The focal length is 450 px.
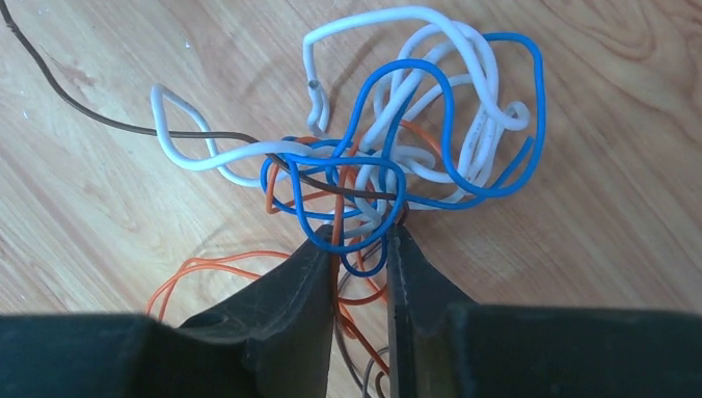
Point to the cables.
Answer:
[407, 133]

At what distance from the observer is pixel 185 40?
0.515ft

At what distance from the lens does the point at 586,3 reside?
0.342ft

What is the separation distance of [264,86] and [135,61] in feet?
0.187

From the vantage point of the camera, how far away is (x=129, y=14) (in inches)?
6.41

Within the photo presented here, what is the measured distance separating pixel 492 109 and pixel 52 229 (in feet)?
0.766

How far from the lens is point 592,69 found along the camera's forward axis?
10.9 cm

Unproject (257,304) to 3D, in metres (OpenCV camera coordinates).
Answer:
(-0.017, 0.019, 0.081)

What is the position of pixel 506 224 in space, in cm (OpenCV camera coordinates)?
(4.8, 0.8, 13.6)

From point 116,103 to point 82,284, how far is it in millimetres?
118

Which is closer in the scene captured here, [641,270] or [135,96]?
[641,270]

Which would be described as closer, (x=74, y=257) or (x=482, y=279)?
(x=482, y=279)

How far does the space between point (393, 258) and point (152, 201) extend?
130mm

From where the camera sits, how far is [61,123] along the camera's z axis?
0.662 ft

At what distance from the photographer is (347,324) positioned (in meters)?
0.177

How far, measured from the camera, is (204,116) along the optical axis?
16.8 cm

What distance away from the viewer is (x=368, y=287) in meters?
0.167

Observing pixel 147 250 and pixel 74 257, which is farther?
pixel 74 257
